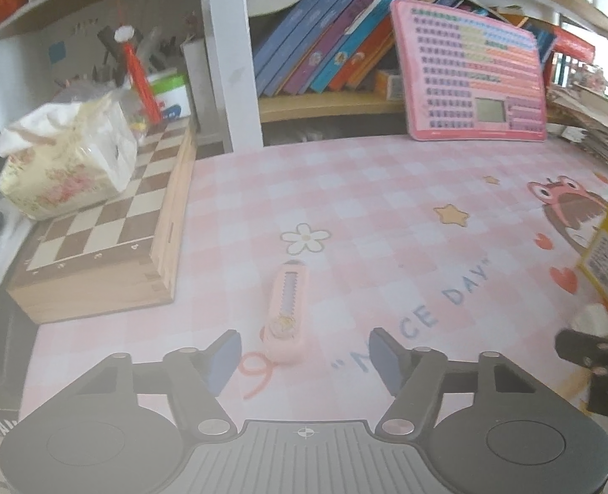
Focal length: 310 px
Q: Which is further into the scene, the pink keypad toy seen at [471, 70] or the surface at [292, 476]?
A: pink keypad toy seen at [471, 70]
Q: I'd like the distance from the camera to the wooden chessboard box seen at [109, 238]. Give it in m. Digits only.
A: 0.194
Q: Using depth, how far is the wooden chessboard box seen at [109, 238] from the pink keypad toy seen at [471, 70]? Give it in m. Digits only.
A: 0.504
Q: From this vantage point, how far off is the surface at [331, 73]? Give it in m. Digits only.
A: 0.420
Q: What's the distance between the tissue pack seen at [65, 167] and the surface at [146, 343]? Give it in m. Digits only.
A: 0.147
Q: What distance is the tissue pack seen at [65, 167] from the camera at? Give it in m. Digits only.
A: 0.181
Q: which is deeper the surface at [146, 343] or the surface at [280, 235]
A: surface at [280, 235]
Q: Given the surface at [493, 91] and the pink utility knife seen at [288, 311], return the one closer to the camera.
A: pink utility knife seen at [288, 311]
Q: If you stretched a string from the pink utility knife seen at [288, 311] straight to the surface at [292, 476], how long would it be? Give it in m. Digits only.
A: 0.141
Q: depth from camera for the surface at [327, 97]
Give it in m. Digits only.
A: 0.424
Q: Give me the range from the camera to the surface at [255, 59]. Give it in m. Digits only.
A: 0.388
